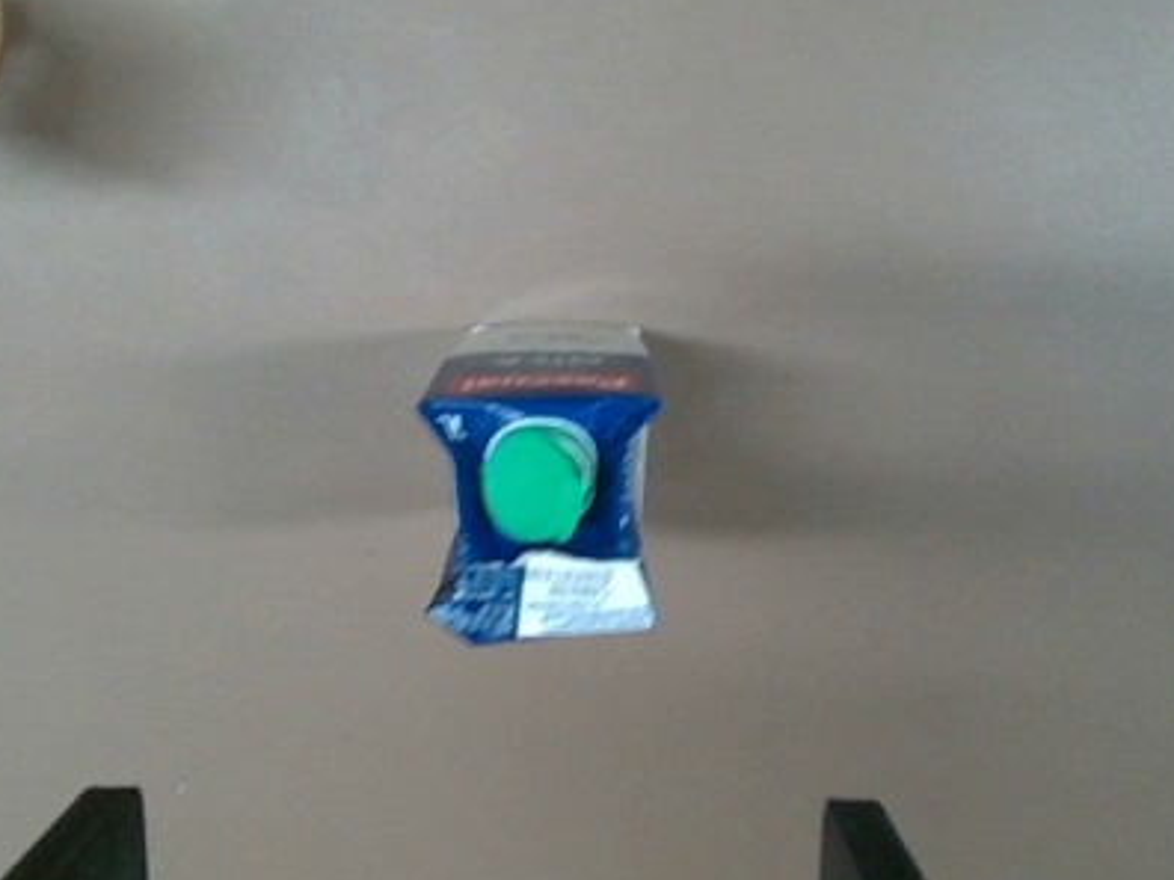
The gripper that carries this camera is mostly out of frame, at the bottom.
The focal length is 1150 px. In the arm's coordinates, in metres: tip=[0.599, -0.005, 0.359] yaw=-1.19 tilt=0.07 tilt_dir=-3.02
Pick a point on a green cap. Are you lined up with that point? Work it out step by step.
Green cap: pixel (538, 460)
Spot straight below the gripper: (532, 552)
Error right in the image ≈ 0.003 m
Error up in the image ≈ 0.028 m
Image right, in the arm's axes = (cos(yaw), sin(yaw)) = (cos(-1.19), sin(-1.19)) = (0.372, -0.928)
Image up, in the arm's axes = (-sin(yaw), cos(yaw)) = (0.928, 0.372)
Move = error right × image right + error up × image up = 0.003 × (0.372, -0.928) + 0.028 × (0.928, 0.372) = (0.027, 0.008) m
New position = tip + move = (0.599, -0.005) + (0.027, 0.008) = (0.626, 0.003) m
Distance to move = √(0.027² + 0.008²) = 0.028 m
Lined up (within 0.02 m)? 0.028 ≥ 0.02, so no
